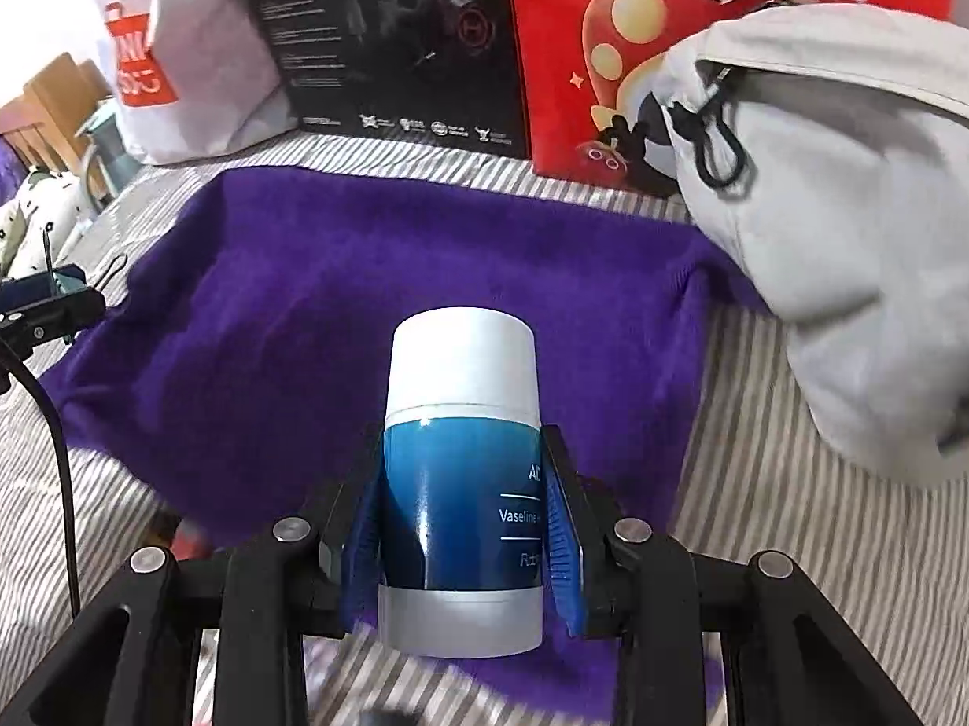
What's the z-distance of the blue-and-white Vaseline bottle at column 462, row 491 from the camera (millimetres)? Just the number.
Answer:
89
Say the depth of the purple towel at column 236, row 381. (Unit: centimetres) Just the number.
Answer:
24.9
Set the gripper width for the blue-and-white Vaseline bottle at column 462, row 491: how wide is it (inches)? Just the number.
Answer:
1.3
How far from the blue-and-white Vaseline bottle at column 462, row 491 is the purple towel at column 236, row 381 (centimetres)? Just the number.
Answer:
20.5
